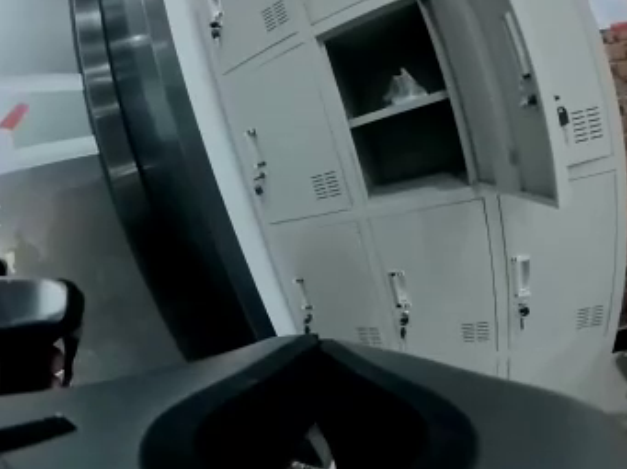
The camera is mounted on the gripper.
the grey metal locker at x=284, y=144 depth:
0.720 metres
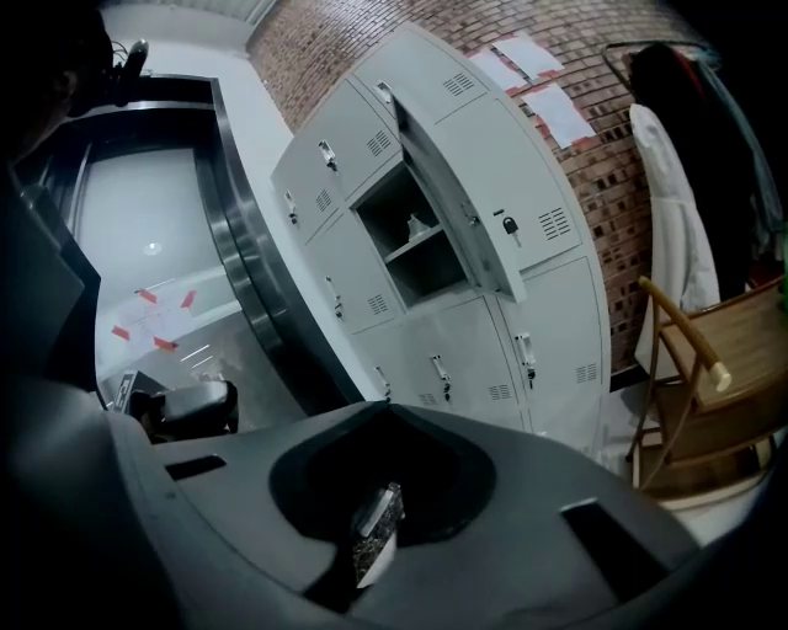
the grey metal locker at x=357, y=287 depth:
0.710 metres
